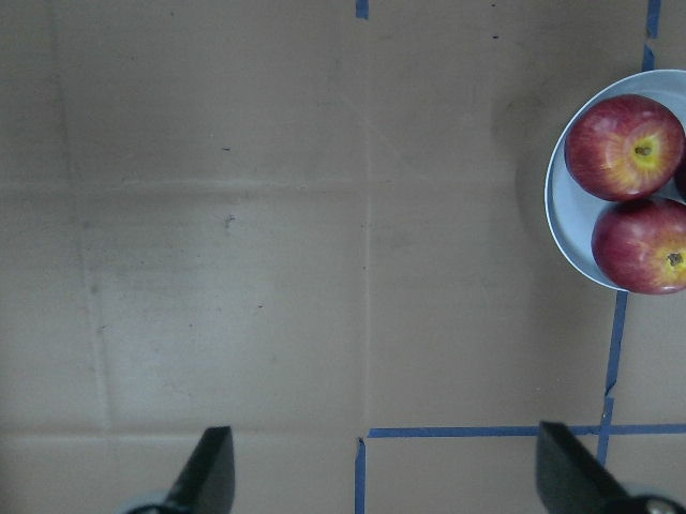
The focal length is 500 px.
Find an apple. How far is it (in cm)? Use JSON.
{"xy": [625, 147], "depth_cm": 35.3}
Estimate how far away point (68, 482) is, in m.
0.491
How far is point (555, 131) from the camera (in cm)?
41.9
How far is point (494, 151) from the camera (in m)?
0.423
